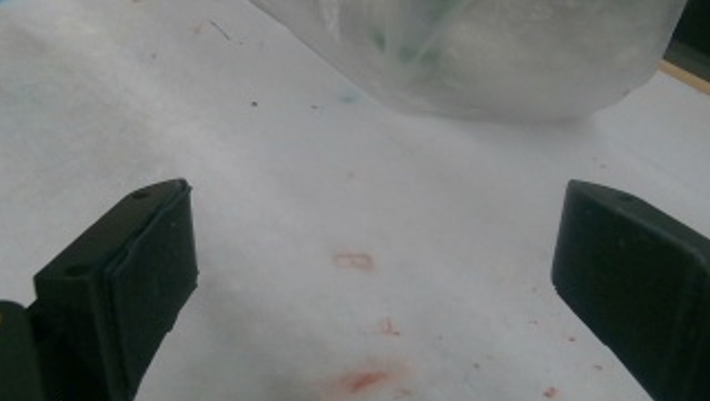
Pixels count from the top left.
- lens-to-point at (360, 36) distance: 0.246 m
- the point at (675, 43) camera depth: 1.429 m
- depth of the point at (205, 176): 0.184 m
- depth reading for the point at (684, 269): 0.074 m
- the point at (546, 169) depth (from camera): 0.245 m
